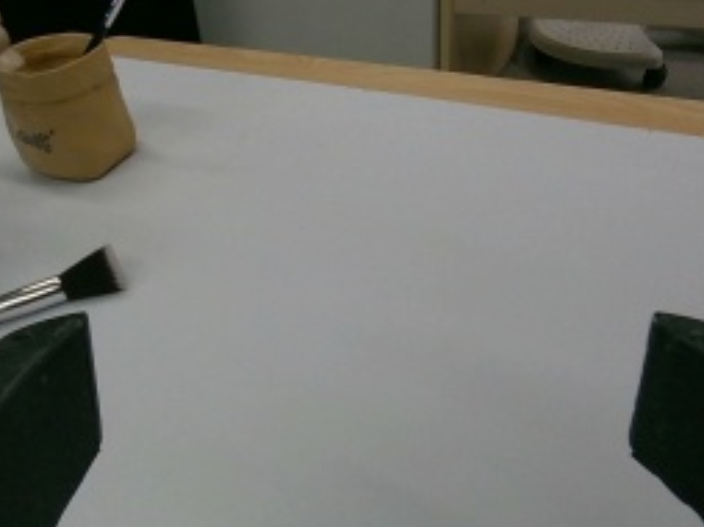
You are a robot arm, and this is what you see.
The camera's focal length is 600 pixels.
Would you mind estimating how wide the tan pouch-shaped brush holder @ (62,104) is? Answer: approximately 7.6 centimetres
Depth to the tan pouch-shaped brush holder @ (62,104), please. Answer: approximately 37.5 centimetres
